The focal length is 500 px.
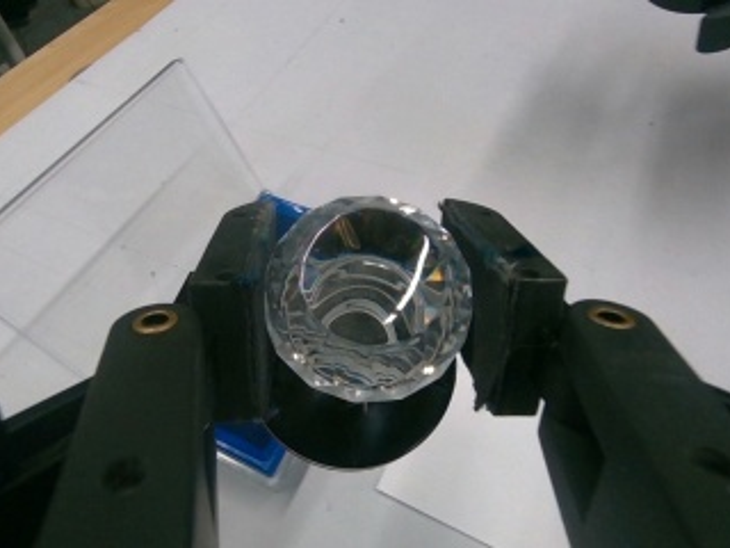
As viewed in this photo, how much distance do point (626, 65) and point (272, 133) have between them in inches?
10.49

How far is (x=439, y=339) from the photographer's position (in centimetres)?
9.1

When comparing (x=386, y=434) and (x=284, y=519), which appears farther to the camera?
(x=284, y=519)

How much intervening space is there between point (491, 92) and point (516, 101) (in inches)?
0.76

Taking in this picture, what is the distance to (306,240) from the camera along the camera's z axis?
96 millimetres

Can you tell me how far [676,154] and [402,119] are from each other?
6.82 inches

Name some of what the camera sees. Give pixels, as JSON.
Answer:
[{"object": "faceted clear glass stamp", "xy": [368, 297]}]

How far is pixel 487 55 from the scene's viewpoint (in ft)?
1.267

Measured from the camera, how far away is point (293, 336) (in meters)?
0.089

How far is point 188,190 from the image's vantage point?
30.4 cm

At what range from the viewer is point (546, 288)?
0.082 meters

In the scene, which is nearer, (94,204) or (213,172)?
(94,204)

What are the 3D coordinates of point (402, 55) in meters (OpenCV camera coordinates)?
(0.029, -0.171, 0.388)

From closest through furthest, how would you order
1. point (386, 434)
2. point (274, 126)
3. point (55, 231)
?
point (386, 434) → point (55, 231) → point (274, 126)

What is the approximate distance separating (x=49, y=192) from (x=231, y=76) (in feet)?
0.745

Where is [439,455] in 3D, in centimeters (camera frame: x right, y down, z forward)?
(3.1, 7.7, 21.2)

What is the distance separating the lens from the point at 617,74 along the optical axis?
0.371 metres

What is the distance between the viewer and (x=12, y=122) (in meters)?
0.372
